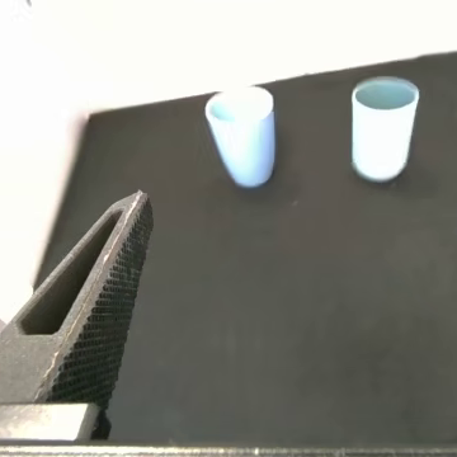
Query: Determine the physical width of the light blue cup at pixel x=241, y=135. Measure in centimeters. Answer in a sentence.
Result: The light blue cup at pixel x=241, y=135 is approximately 7.0 cm in width.
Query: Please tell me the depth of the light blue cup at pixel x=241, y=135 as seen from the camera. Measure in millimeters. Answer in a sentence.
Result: Relative to the camera, the light blue cup at pixel x=241, y=135 sits at a depth of 450 mm.
